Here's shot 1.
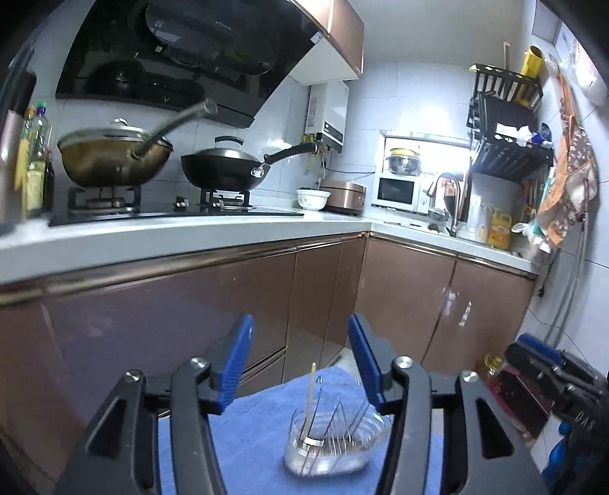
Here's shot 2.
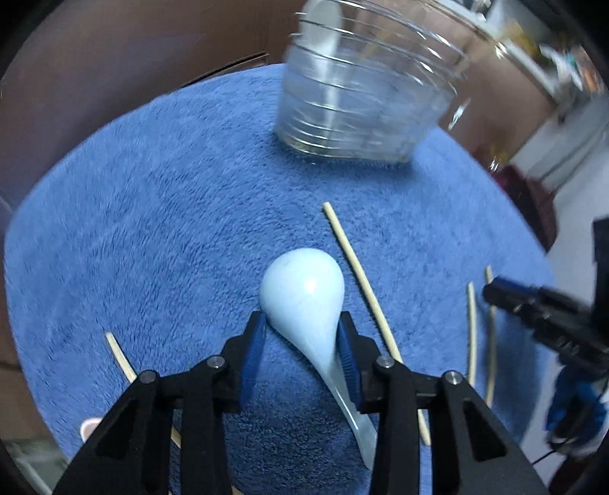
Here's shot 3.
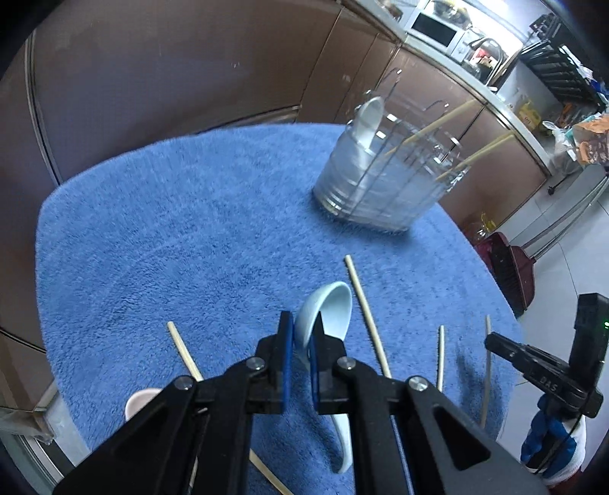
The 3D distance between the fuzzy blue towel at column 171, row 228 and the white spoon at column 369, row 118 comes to 21.2cm.
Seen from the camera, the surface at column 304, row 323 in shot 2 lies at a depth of 11.0cm.
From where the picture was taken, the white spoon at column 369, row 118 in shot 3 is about 18.8cm away.
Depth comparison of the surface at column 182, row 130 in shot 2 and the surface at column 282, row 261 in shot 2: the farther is the surface at column 182, row 130 in shot 2.
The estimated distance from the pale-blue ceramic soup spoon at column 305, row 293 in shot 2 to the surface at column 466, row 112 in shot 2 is 109.3cm.
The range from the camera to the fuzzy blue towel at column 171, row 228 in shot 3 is 18.9cm.
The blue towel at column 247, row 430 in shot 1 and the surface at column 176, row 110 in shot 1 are 102.9cm apart.
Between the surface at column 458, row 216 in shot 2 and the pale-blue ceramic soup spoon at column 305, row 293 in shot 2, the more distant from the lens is the surface at column 458, row 216 in shot 2.
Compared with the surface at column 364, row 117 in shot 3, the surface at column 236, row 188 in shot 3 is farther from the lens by 5.0cm.
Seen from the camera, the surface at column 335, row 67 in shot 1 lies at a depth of 96.0cm.
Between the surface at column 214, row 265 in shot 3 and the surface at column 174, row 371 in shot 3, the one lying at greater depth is the surface at column 214, row 265 in shot 3.
